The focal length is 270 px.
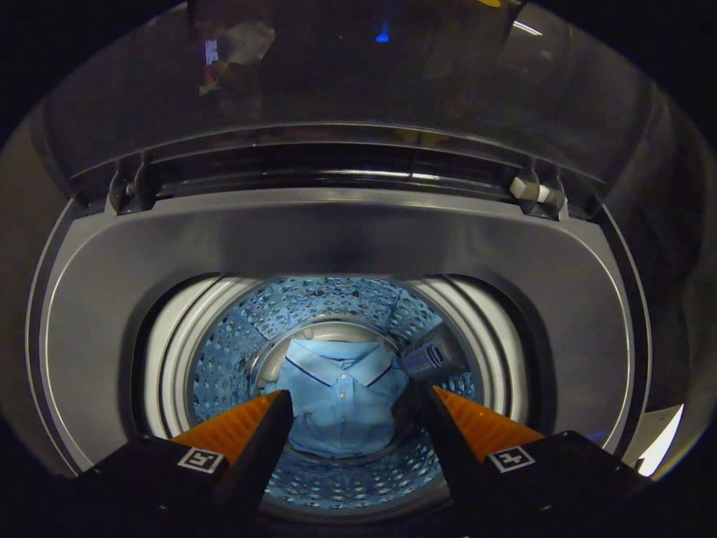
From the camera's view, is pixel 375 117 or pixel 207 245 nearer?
pixel 375 117

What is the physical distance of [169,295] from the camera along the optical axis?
0.173m

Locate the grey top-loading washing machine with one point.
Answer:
(338, 237)

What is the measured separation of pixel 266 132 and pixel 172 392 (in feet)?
0.675

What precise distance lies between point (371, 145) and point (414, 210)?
0.046 meters

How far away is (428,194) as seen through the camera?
133 mm

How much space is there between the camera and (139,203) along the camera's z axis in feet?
0.364

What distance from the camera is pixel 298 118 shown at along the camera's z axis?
0.110 meters

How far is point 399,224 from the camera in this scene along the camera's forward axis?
0.455 ft

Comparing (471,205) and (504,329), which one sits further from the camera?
(504,329)

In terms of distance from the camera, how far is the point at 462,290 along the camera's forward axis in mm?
199

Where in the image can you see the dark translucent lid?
(338, 72)

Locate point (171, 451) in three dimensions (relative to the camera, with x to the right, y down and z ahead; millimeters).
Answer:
(-68, 72, 56)

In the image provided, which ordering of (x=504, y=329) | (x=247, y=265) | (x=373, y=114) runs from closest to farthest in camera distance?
(x=373, y=114) < (x=247, y=265) < (x=504, y=329)

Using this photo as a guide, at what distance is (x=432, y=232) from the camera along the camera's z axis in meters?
0.144

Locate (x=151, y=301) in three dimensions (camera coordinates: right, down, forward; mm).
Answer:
(-151, 23, 154)

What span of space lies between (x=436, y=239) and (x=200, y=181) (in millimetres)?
143

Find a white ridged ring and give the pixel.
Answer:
(173,353)

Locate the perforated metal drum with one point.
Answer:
(222, 353)

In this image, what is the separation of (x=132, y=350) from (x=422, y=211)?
21.8 centimetres

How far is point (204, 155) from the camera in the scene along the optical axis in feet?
0.388
